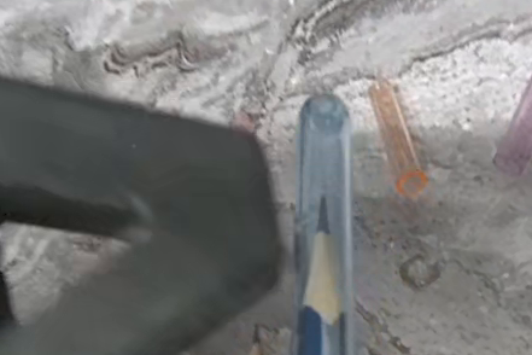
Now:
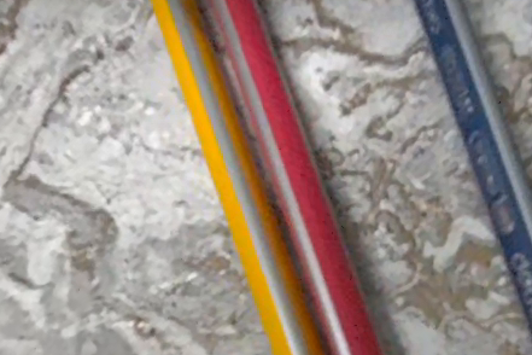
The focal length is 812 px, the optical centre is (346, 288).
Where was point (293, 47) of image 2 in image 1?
out of view
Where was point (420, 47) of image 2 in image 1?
out of view
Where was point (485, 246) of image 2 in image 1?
out of view
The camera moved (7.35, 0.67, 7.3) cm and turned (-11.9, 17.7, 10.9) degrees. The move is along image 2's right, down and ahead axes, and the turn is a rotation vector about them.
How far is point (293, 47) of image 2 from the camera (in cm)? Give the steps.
In image 1: out of view, so can't triangulate
Estimated depth ≈ 13.6 cm
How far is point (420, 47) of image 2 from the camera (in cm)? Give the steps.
In image 1: out of view, so can't triangulate
Estimated depth ≈ 13.0 cm
